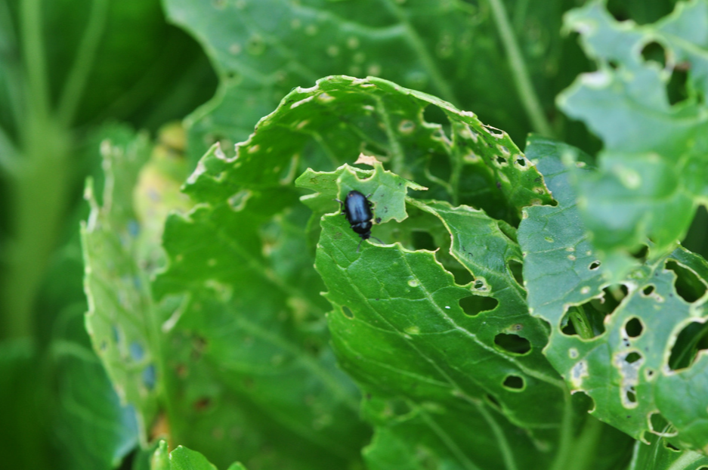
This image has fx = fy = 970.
I'd like to know the distance between the green leaf @ (379, 137) and the beetle @ (358, 214). 0.022 meters.
